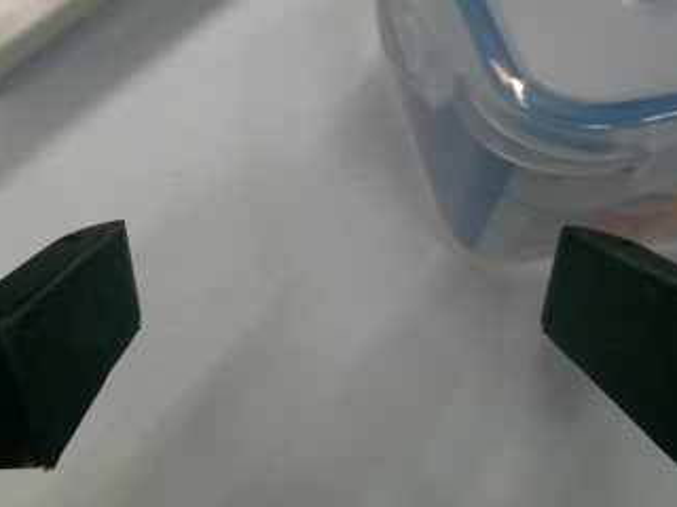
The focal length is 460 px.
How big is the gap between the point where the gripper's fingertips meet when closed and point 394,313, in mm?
27

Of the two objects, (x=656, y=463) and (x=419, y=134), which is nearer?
(x=656, y=463)

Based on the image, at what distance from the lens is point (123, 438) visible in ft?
0.391

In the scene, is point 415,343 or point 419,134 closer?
point 415,343

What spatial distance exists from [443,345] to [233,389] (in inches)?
2.28

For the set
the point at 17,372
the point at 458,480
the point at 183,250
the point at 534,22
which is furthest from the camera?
the point at 534,22

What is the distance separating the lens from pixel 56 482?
115mm

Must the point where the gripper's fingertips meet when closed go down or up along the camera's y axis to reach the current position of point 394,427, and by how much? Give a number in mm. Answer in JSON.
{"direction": "down", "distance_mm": 42}

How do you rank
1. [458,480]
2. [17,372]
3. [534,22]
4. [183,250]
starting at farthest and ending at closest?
1. [534,22]
2. [183,250]
3. [458,480]
4. [17,372]

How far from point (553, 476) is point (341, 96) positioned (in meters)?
0.132

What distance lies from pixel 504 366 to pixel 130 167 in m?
0.136

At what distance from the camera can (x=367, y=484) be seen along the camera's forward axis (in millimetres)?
111

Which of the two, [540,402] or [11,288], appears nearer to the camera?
[11,288]

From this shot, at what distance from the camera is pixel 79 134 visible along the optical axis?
0.546 feet

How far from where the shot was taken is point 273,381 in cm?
12.3

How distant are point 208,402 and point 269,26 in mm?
147

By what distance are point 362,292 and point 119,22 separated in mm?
162

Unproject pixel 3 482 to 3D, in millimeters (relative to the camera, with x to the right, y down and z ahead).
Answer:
(-88, 60, 114)

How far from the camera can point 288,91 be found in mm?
168

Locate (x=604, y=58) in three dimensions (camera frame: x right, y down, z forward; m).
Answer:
(0.092, -0.068, 0.165)

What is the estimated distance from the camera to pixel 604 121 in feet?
0.270

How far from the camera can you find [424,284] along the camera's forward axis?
13.3 cm

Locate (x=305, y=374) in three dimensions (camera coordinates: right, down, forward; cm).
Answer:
(-0.9, 3.3, 12.4)

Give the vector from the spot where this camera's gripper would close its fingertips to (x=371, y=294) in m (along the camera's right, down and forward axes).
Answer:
(0.007, 0.010, 0.021)

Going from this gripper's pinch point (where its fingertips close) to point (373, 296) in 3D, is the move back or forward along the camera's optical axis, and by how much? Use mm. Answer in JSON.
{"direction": "forward", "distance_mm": 21}

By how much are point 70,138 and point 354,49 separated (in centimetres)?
11.3

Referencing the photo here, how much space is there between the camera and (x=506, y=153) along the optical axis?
0.287 feet
